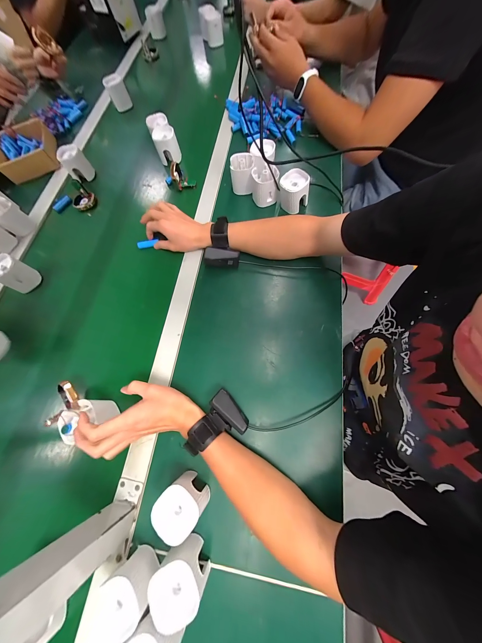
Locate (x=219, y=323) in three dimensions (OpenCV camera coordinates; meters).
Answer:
(-0.041, 0.005, 0.427)

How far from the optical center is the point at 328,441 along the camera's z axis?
0.354 m

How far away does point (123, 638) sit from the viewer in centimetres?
23.6

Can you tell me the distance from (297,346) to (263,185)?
13.82 inches

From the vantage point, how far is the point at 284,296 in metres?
0.436

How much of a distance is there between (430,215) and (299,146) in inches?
20.40

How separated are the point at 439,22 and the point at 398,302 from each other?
49.3 cm

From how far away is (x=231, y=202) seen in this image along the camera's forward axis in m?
0.550

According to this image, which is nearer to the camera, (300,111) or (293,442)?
(293,442)

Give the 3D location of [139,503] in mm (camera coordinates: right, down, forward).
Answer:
(-155, 279, 334)

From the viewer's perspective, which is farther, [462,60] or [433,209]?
[462,60]

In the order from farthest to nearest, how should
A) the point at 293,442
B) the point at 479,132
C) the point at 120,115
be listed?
the point at 120,115 > the point at 479,132 > the point at 293,442

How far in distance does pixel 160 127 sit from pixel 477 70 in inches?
26.90

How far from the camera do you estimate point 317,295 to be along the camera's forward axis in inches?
16.87

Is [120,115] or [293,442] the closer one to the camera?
[293,442]

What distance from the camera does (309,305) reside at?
426mm

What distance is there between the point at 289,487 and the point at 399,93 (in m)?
0.738

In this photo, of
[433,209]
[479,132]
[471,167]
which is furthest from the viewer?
[479,132]

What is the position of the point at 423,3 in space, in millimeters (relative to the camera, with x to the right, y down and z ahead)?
(307, -533, 364)

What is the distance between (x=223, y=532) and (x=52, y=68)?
1368 millimetres

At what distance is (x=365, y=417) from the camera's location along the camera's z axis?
16.89 inches

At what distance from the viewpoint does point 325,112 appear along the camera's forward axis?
1.966ft

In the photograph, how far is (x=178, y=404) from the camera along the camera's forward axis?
0.323m
